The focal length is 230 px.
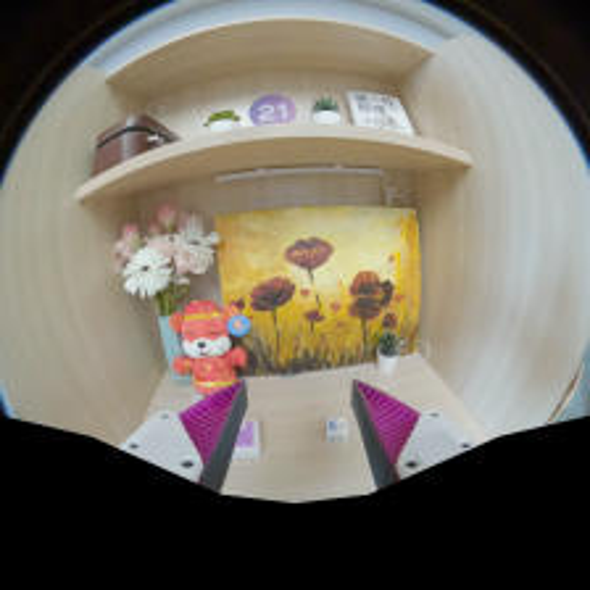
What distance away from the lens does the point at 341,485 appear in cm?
27.1

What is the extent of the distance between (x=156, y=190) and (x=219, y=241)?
0.23 m

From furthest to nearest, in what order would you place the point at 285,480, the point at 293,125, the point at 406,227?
the point at 406,227 → the point at 285,480 → the point at 293,125

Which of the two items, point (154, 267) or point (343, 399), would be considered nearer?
point (154, 267)

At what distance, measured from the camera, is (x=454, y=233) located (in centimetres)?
39.2

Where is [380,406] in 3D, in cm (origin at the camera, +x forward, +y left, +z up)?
(11.3, -4.8, -6.4)

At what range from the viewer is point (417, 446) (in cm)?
6.8

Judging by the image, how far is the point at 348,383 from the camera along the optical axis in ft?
1.70

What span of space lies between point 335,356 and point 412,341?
22.3cm

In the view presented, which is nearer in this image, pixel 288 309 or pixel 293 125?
pixel 293 125

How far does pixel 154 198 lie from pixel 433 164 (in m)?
0.67

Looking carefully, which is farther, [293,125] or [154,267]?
[154,267]

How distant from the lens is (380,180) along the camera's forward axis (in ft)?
1.70

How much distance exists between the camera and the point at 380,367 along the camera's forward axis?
21.12 inches

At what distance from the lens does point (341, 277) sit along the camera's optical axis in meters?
0.53

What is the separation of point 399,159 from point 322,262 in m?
0.29

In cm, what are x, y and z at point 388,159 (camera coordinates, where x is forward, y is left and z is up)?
(38.2, -18.9, 27.4)

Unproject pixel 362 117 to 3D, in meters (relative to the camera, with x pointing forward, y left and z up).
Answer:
(0.415, -0.161, 0.429)

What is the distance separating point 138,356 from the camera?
46.0 cm

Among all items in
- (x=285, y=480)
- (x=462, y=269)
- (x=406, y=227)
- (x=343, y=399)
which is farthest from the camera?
(x=406, y=227)

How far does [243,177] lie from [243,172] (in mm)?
13

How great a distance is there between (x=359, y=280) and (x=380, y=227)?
0.451 ft

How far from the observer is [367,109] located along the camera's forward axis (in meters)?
0.41
